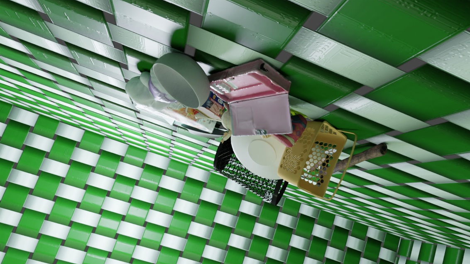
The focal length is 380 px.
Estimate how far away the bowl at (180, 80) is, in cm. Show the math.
Opposite edges: (158, 58), (206, 100)
Actual span: about 14.2 cm
Span in pixels = sqrt((206 - 158)^2 + (100 - 58)^2) = 64 px
Depth = focal length * actual span / span in pixels = 380 * 14.2 / 64 = 84.3 cm
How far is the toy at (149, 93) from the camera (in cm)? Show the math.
Opposite edges: (132, 77), (162, 109)
Actual span: about 11.9 cm
Span in pixels = sqrt((162 - 132)^2 + (109 - 77)^2) = 44 px
Depth = focal length * actual span / span in pixels = 380 * 11.9 / 44 = 102.8 cm
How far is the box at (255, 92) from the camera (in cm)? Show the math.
Opposite edges: (209, 84), (291, 84)
Actual span: about 18.1 cm
Span in pixels = 291 - 209 = 82 px
Depth = focal length * actual span / span in pixels = 380 * 18.1 / 82 = 83.9 cm
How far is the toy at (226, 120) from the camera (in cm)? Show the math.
Opposite edges: (225, 102), (225, 140)
Actual span: about 10.0 cm
Span in pixels = 140 - 102 = 38 px
Depth = focal length * actual span / span in pixels = 380 * 10.0 / 38 = 100.0 cm
